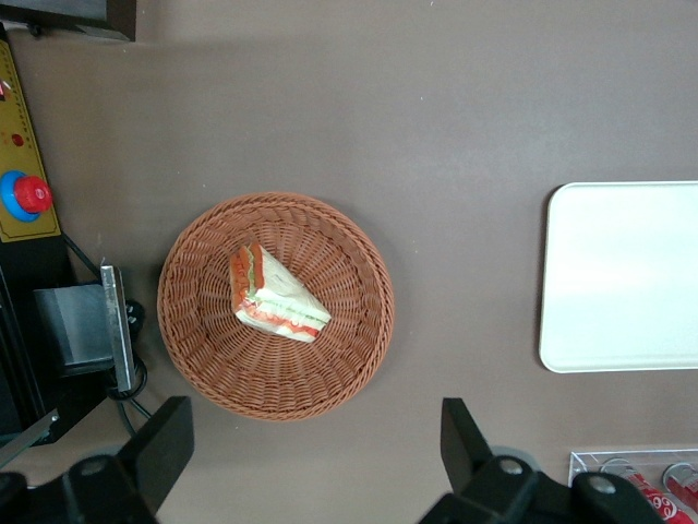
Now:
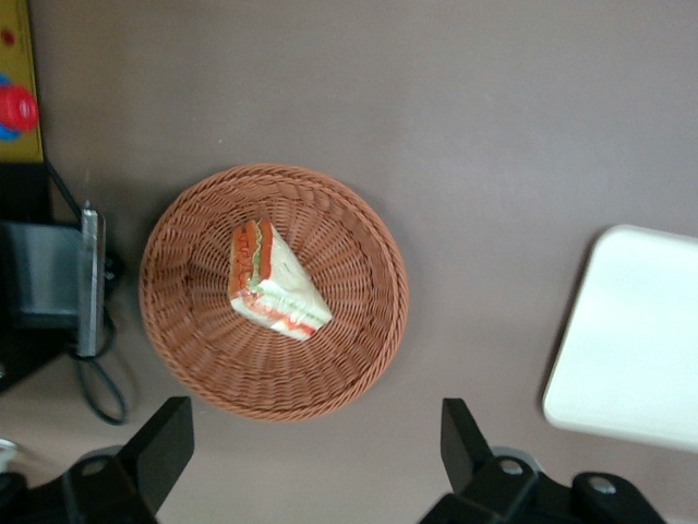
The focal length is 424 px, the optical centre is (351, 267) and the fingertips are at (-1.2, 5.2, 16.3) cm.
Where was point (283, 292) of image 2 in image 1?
[278, 297]
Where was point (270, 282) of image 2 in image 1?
[265, 290]
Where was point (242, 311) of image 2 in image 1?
[248, 321]
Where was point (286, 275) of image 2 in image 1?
[279, 284]
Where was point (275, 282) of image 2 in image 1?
[269, 289]
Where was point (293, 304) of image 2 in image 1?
[290, 307]
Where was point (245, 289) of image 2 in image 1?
[245, 300]
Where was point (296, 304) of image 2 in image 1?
[292, 307]
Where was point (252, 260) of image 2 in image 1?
[248, 277]
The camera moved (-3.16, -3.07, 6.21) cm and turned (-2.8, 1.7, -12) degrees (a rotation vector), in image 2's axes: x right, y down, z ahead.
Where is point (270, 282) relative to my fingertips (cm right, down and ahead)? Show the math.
Match in image 1: (265, 290)
Lens distortion: small
Without the rotation = (265, 290) rotated by (2.8, -1.7, 12) degrees = (251, 250)
Shift in y = 250 - 282 = -32 px
Pixels from centre = 250 - 267 = -17 px
Depth = (focal length * move down - pixels from centre * move ahead) / shift = (424 * (-3.07) - (-17) * 6.21) / (-32) = (-1301.68 - (-105.57)) / (-32) = -1196.11 / (-32) = 37.4 cm
Right of the camera = (x - centre x) * depth / focal length = (270 - 351) * 37.4 / 424 = -7.1 cm
Down from the camera = (y - centre y) * depth / focal length = (282 - 267) * 37.4 / 424 = 1.3 cm
Offset = (right, down, depth) - fingertips = (-7.1, 1.3, 37.4) - (-1.2, 5.2, 16.3) = (-5.9, -3.9, 21.1) cm
Between the fingers? no
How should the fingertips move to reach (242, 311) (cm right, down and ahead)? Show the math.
Match in image 1: (248, 321)
Lens distortion: small
Without the rotation = (248, 321) rotated by (2.8, -1.7, 12) degrees = (228, 277)
Shift in y = 277 - 311 = -34 px
Pixels from centre = 277 - 267 = 10 px
Depth = (focal length * move down - pixels from centre * move ahead) / shift = (424 * (-3.07) - 10 * 6.21) / (-34) = (-1301.68 - 62.1) / (-34) = -1363.78 / (-34) = 40.1 cm
Right of the camera = (x - centre x) * depth / focal length = (242 - 351) * 40.1 / 424 = -10.3 cm
Down from the camera = (y - centre y) * depth / focal length = (311 - 267) * 40.1 / 424 = 4.2 cm
Offset = (right, down, depth) - fingertips = (-10.3, 4.2, 40.1) - (-1.2, 5.2, 16.3) = (-9.1, -1.0, 23.8) cm
Between the fingers? no
